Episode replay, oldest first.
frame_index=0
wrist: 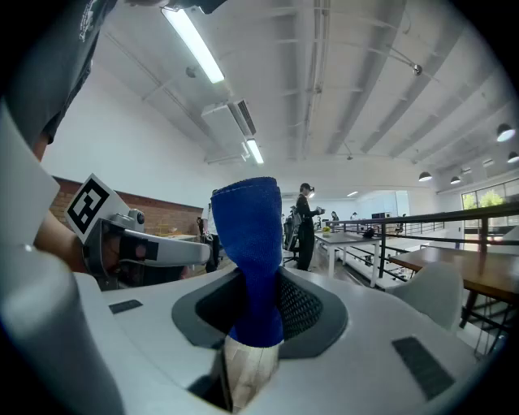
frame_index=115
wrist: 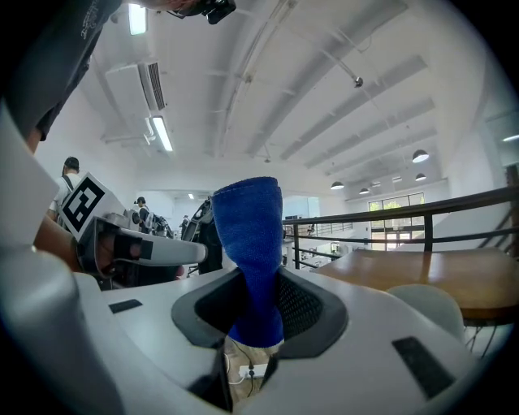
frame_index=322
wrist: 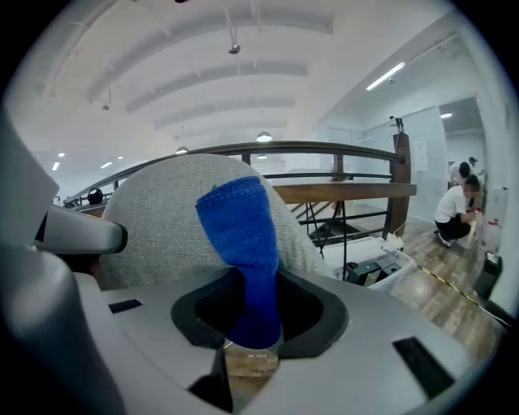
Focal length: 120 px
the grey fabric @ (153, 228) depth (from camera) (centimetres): 13
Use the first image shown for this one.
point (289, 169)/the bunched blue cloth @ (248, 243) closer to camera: bunched blue cloth @ (248, 243)
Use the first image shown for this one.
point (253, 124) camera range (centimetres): 208
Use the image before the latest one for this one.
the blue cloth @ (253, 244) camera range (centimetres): 9
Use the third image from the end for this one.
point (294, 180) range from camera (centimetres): 484
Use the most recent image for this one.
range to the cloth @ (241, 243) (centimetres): 9
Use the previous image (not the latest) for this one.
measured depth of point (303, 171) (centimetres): 560
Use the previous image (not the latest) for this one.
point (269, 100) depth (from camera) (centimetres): 230
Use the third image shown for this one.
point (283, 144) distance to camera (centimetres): 77
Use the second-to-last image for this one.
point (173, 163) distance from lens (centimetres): 356
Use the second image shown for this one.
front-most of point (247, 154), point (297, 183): point (247, 154)
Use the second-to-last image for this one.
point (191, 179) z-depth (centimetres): 387
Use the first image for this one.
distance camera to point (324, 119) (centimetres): 262
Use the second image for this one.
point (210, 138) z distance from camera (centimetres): 317
